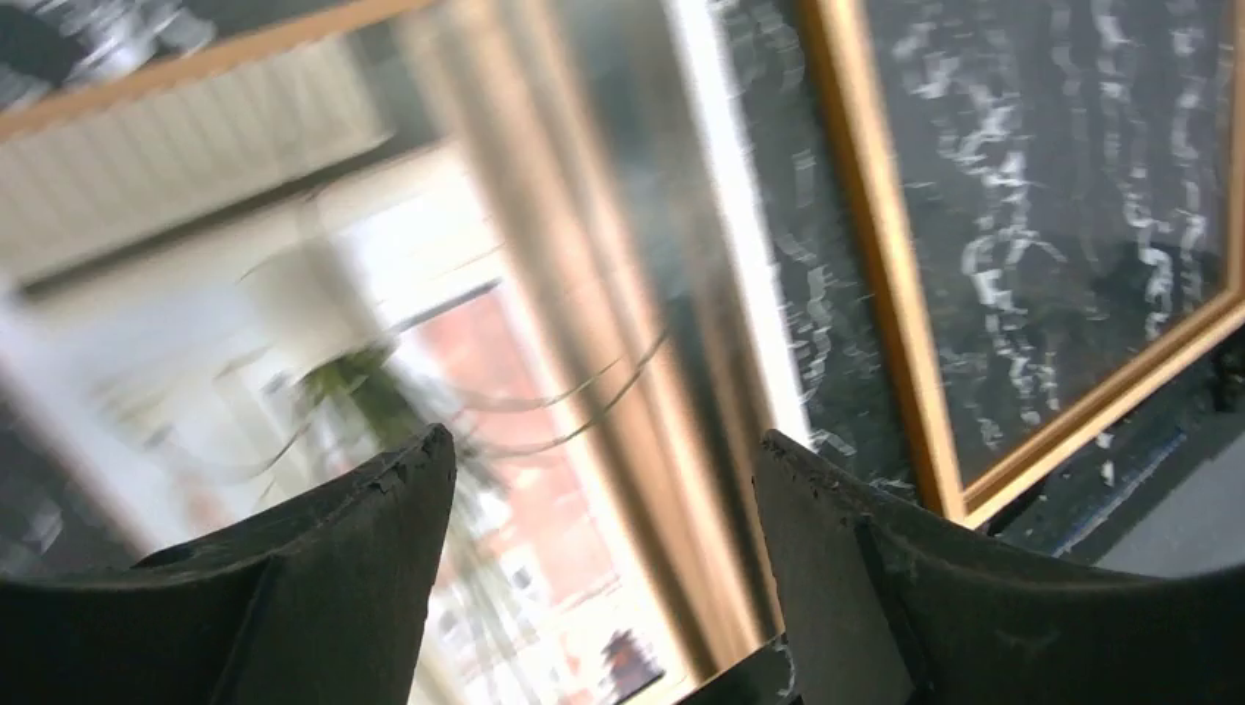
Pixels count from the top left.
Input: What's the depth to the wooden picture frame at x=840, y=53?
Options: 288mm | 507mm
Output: 288mm
